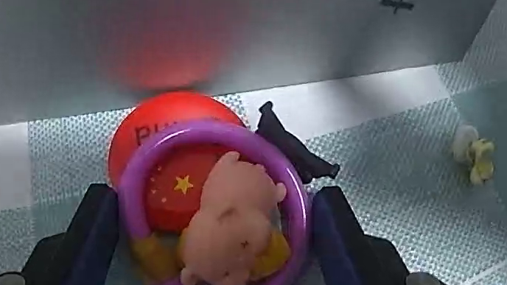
From the image, the width of the pink pig charm located at (228, 234) is estimated at 19 millimeters.
